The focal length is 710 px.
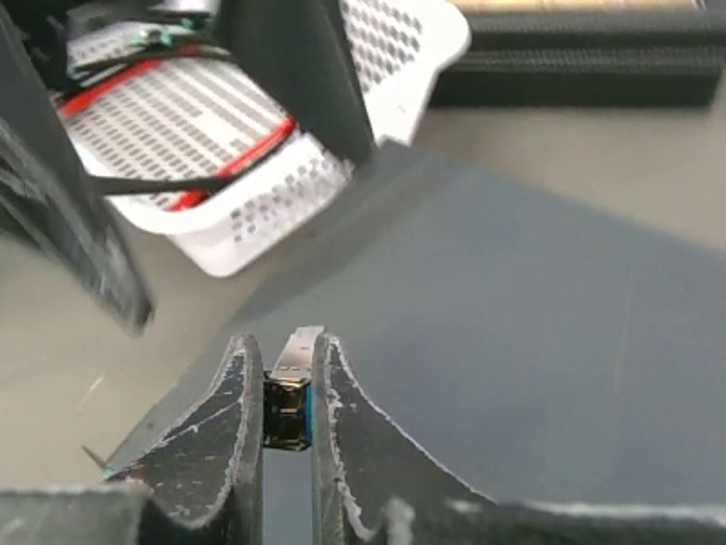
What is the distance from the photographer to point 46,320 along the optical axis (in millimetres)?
478

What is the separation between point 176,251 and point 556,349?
272mm

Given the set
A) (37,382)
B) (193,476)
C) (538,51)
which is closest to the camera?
(193,476)

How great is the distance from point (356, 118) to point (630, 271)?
0.849 feet

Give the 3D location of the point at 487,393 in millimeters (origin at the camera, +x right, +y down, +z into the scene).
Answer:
(64, 62, 374)

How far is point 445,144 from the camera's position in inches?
21.89

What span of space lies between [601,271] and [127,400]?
0.294 metres

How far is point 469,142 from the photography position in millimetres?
555

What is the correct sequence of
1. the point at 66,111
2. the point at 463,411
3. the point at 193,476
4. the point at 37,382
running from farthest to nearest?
the point at 66,111 > the point at 37,382 > the point at 463,411 > the point at 193,476

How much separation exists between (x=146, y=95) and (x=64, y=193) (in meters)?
0.505

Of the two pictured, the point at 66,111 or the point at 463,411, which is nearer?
the point at 463,411

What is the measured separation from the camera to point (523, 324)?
1.308ft

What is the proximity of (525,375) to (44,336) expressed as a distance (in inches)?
12.37

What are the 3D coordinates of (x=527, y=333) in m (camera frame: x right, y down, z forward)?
(0.089, 0.033, 0.395)

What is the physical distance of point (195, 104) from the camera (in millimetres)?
604

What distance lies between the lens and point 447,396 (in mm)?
375

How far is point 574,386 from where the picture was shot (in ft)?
1.227

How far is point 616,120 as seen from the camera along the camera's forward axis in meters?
0.558

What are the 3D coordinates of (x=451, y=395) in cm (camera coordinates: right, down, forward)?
(4.5, 6.4, 37.6)

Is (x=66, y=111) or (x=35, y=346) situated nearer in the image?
(x=35, y=346)

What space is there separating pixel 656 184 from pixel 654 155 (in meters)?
0.030

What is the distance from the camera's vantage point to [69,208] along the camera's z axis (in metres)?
0.151

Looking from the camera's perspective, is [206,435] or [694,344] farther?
[694,344]
